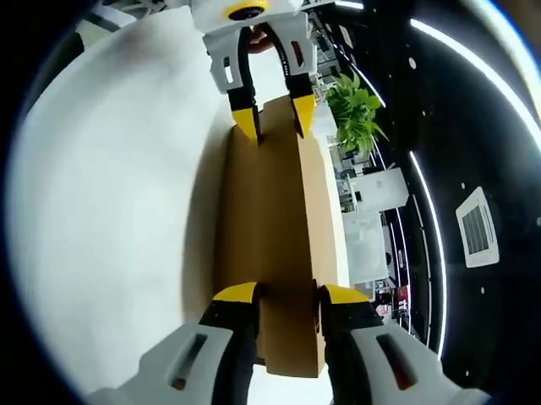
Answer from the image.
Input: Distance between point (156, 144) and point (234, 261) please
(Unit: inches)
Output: Around 5.4 inches
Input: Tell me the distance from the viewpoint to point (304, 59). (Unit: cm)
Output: Around 12.6 centimetres
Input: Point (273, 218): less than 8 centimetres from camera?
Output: No
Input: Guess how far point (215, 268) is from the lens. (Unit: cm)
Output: Around 16.2 centimetres
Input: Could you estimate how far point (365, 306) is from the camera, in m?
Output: Around 0.072 metres
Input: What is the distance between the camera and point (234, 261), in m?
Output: Around 0.142 metres
